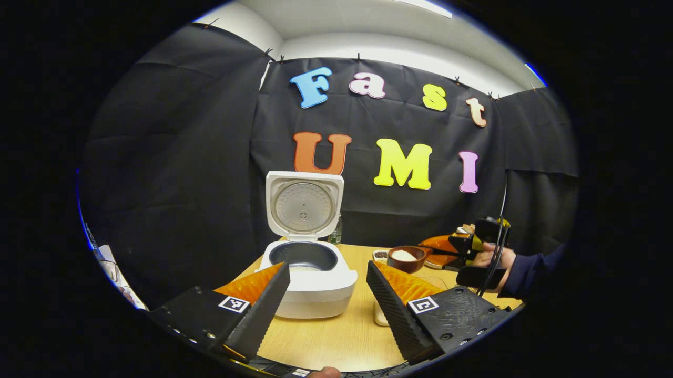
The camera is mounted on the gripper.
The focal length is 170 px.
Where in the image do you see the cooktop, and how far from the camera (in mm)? I'd need a view that shows the cooktop, and this one doesn't.
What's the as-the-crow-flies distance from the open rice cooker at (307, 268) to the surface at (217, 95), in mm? 977 mm
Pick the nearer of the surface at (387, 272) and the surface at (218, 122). the surface at (387, 272)
